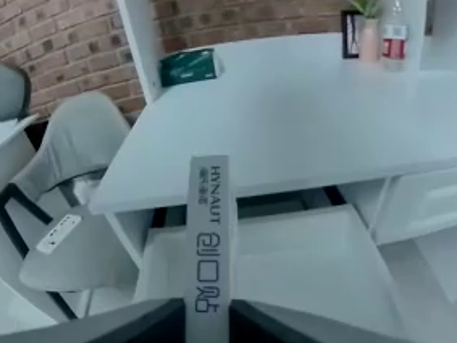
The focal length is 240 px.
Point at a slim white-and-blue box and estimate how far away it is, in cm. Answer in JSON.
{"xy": [205, 246], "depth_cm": 10.8}
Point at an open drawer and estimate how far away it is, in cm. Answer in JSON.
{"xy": [306, 264], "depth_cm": 38.6}
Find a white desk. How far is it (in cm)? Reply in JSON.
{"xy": [338, 127], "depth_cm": 34.0}
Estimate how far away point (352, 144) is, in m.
0.296
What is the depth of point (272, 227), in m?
0.377
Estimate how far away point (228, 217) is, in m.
0.112
